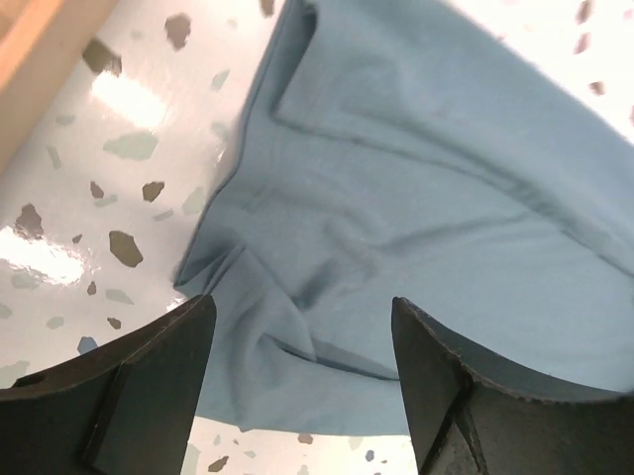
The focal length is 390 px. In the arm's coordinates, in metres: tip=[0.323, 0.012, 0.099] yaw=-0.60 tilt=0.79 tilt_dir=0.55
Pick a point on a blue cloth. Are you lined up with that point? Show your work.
Blue cloth: at (414, 165)
Spot straight below the gripper: (259, 270)
Gap right in the image ≈ 0.107 m
Gap up in the image ≈ 0.060 m
Image right, in the arm's axes = (cos(yaw), sin(yaw)) = (cos(-0.60), sin(-0.60)) = (0.825, -0.565)
Image up, in the arm's axes = (-sin(yaw), cos(yaw)) = (0.565, 0.825)
Move = gap right × image right + gap up × image up = 0.107 × (0.825, -0.565) + 0.060 × (0.565, 0.825) = (0.122, -0.011) m
New position = tip + move = (0.323, 0.012) + (0.122, -0.011) = (0.445, 0.001) m
Length of the move = √(0.122² + (-0.011)²) = 0.122 m
Lined up (within 0.02 m)? 0.122 ≥ 0.02, so no
